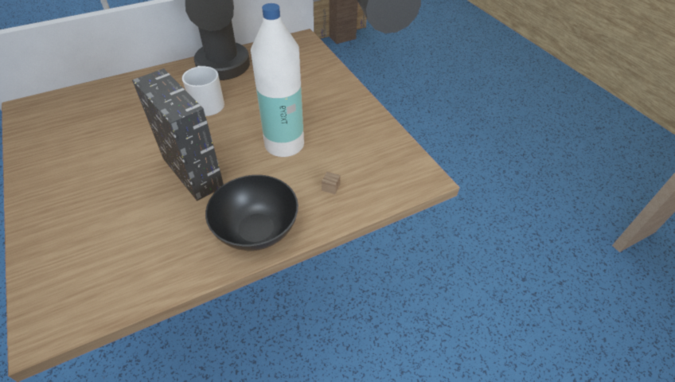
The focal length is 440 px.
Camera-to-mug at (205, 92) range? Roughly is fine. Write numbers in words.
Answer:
Ninety-nine centimetres
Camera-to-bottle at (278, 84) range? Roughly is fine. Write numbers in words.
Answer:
Eighty-one centimetres
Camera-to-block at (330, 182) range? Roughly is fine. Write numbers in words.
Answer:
Eighty-six centimetres
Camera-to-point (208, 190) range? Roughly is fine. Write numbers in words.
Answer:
Eighty-six centimetres
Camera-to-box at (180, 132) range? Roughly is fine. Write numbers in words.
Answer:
Seventy-three centimetres
